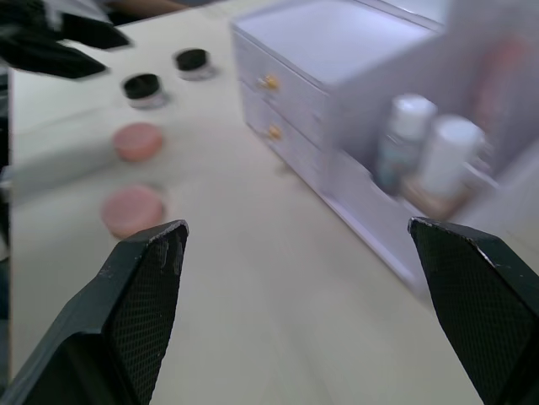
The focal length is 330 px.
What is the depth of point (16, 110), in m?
0.48
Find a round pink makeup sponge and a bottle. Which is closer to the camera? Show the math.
Round pink makeup sponge: pixel (133, 210), depth: about 30.9 cm
Bottle: pixel (402, 139), depth: about 22.6 cm
Compare the depths: 22.6 < 30.9
Answer: bottle
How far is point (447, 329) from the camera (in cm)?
8.2
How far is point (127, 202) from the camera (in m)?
0.32
